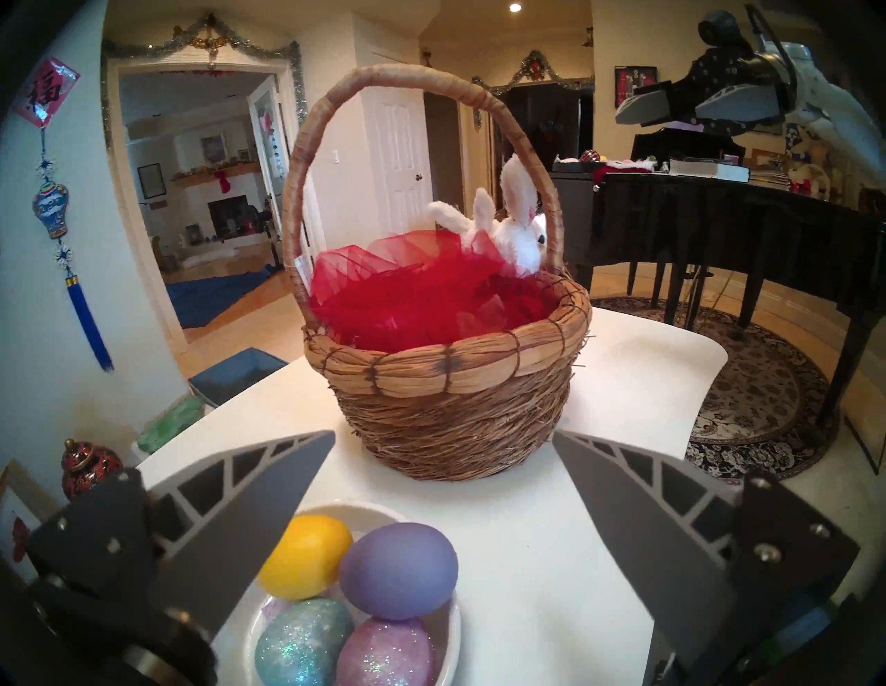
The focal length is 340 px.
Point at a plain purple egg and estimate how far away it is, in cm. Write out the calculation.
Pixel: (398, 572)
Edge pixels: (386, 525), (410, 618)
Size in the image = sqrt((410 - 386)**2 + (618 - 525)**2) = 96 px
Real size ~ 3.9 cm
Depth = focal length * real size / size in the image = 340 * 3.9 / 96 = 13.8 cm
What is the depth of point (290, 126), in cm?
276.0
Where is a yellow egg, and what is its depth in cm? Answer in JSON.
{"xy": [299, 570], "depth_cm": 14.6}
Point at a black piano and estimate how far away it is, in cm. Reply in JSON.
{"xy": [742, 227], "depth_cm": 84.4}
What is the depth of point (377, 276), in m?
0.261
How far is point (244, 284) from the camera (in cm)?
356.6
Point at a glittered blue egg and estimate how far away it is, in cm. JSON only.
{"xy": [299, 646], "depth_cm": 12.2}
